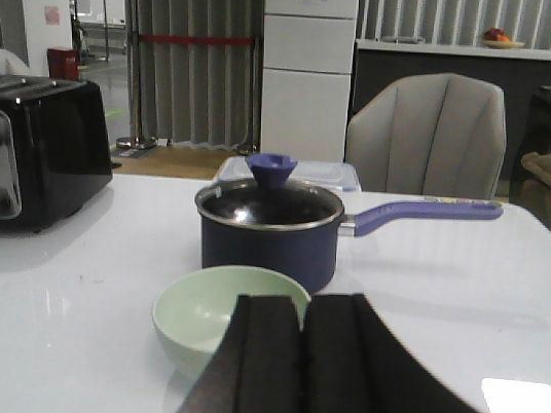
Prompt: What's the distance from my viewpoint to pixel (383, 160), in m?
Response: 1.642 m.

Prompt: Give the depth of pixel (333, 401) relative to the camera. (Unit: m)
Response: 0.083 m.

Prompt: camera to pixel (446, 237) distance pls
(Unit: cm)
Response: 75.8 cm.

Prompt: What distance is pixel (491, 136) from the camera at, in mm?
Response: 1484 mm.

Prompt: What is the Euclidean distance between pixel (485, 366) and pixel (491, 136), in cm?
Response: 116.5 cm.

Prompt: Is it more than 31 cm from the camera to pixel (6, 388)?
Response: Yes.

